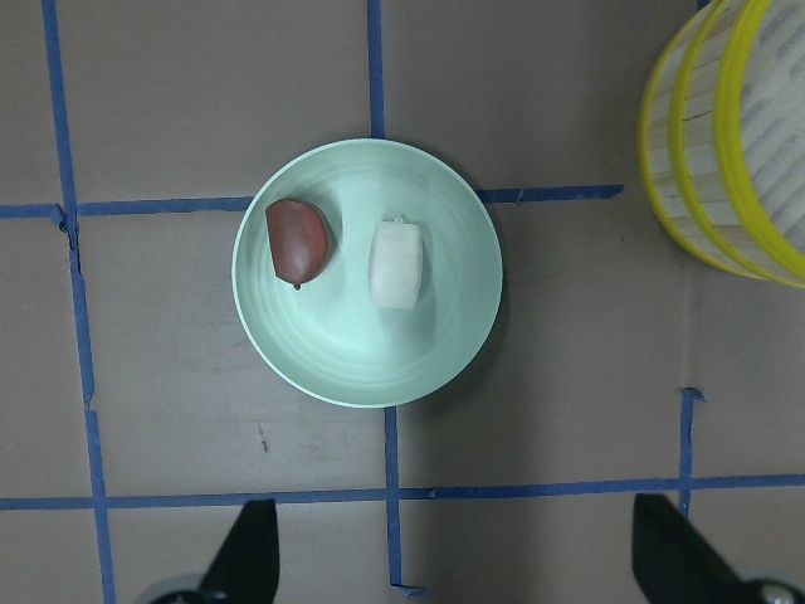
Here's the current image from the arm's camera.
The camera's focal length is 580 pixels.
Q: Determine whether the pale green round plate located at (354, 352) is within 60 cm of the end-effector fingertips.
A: Yep.
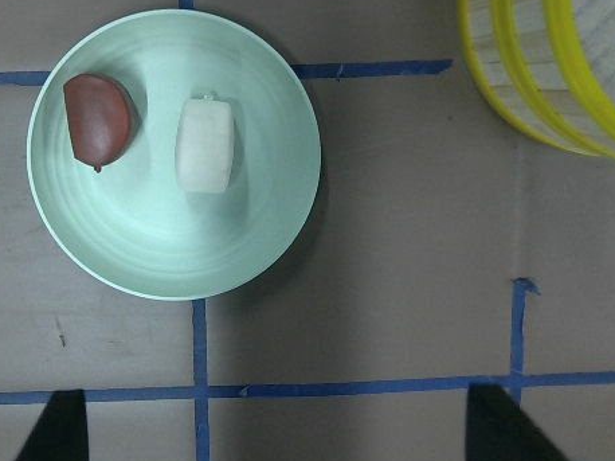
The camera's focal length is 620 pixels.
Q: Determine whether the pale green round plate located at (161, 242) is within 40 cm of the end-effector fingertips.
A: Yep.
